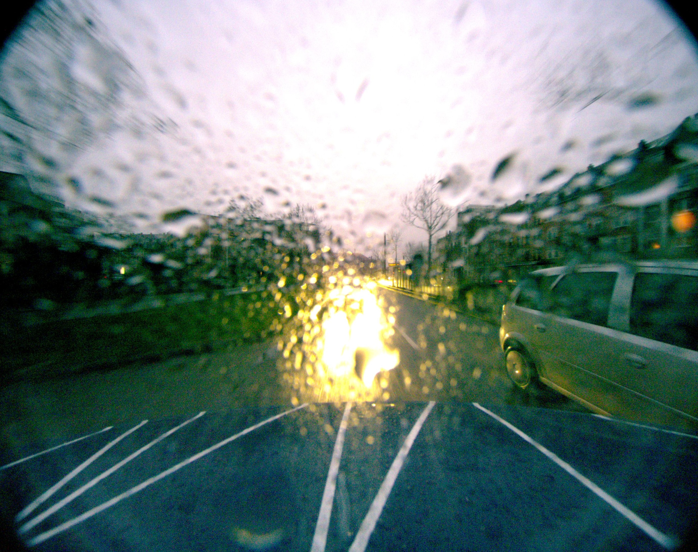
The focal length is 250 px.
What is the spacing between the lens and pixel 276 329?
717cm

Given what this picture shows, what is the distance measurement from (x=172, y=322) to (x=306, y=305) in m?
6.00

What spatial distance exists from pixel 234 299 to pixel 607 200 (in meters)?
51.0

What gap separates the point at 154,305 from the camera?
1124 centimetres

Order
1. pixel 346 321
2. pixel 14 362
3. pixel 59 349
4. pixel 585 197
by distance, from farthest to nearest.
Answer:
pixel 585 197 > pixel 346 321 > pixel 59 349 > pixel 14 362

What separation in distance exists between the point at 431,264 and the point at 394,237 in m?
15.3

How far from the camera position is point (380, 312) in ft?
36.7

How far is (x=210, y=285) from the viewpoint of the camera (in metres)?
21.8

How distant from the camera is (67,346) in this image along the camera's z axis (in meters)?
4.78

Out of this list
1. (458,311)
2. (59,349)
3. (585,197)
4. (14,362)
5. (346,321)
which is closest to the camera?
(14,362)

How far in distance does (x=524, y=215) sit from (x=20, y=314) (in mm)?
68004

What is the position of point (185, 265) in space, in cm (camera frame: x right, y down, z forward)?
(-1740, -138, 2586)

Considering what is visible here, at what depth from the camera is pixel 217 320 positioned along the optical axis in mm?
8215

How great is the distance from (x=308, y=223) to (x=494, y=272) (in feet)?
75.9

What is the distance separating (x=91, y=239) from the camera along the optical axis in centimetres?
1674

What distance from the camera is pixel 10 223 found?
3113cm

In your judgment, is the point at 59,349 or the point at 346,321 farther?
the point at 346,321

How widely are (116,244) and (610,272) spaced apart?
57347 mm

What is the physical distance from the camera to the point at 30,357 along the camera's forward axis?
4105 mm

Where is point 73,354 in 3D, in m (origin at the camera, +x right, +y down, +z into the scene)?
(-5.03, 1.37, 4.44)

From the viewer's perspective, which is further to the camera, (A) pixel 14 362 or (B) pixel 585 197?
(B) pixel 585 197

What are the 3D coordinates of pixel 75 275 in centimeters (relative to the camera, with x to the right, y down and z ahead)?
(-1705, -23, 1521)

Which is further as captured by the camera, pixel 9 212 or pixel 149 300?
pixel 9 212
